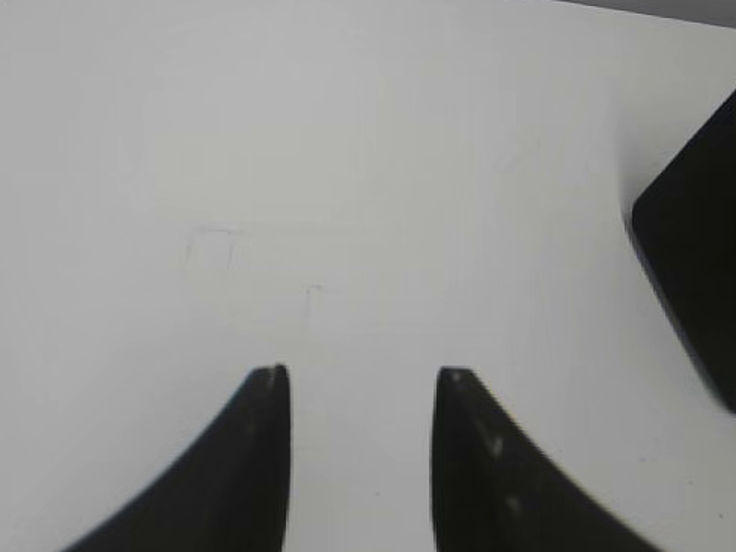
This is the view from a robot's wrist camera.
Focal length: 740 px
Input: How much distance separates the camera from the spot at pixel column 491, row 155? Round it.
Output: 53 centimetres
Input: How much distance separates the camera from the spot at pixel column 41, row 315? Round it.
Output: 40 centimetres
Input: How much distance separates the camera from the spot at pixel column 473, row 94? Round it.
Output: 57 centimetres
